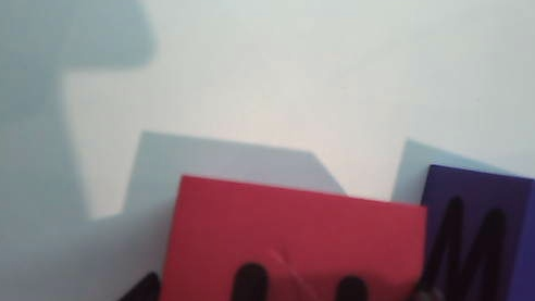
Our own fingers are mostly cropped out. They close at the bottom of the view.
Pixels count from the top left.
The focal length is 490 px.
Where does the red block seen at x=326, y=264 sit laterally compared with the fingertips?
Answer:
Probably 0.8 cm to the right.
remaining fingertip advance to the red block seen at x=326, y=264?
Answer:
Close to 0.8 cm.
